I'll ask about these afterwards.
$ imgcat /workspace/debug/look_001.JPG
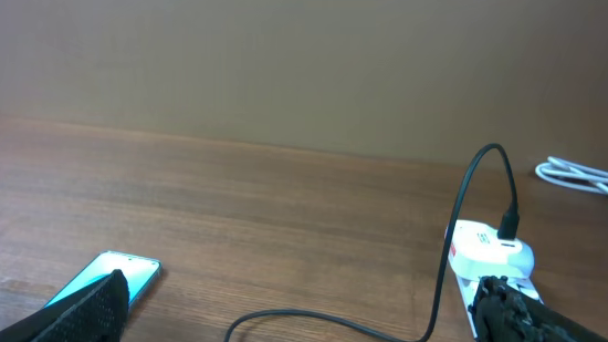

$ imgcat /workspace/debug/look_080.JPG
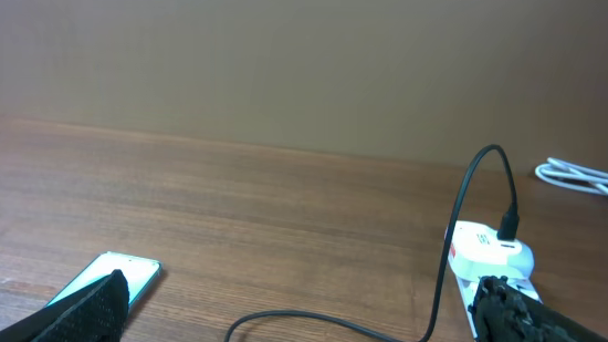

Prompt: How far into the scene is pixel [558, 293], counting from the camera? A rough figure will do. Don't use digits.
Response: thirty-seven centimetres

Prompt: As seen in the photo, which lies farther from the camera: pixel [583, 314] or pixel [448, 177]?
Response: pixel [448, 177]

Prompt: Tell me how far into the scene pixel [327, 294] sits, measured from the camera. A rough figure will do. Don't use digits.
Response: thirty-five centimetres

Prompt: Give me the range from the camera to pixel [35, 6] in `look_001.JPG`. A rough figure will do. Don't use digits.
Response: sixty centimetres

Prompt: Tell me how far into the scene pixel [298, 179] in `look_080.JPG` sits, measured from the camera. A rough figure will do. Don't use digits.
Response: fifty-five centimetres

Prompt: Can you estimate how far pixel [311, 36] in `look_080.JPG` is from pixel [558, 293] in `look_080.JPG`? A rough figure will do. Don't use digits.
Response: forty-six centimetres

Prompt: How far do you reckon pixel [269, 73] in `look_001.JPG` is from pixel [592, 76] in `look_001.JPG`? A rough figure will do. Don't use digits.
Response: fifty centimetres

